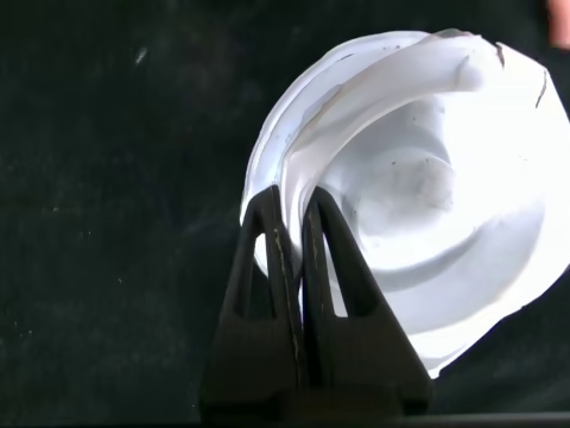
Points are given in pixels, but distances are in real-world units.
| the spot at pixel (124,156) distance from the spot at pixel (149,364) | 75 mm |
| the spot at pixel (12,243) → the spot at pixel (480,283) length | 144 mm |
| depth reading for the spot at pixel (480,283) | 128 mm |
